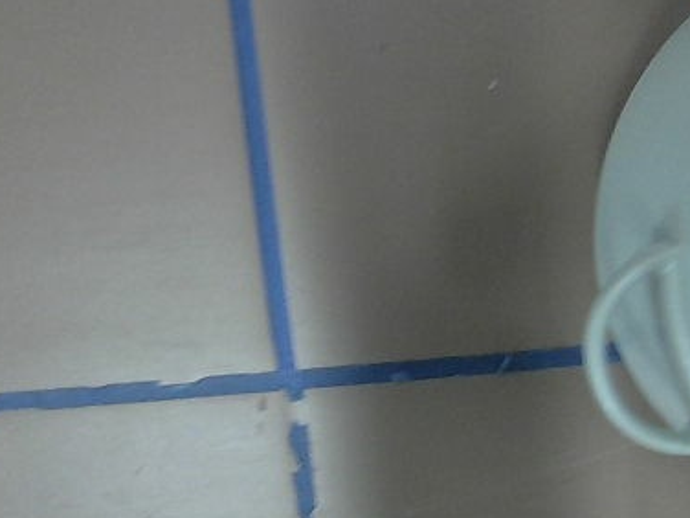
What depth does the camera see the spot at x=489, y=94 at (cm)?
~39.4cm
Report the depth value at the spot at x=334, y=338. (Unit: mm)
~406mm
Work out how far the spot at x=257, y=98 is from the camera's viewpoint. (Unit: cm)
~39.7cm
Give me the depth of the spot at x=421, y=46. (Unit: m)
~0.392m
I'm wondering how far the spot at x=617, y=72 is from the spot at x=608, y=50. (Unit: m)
~0.011m
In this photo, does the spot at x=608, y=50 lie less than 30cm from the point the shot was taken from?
No
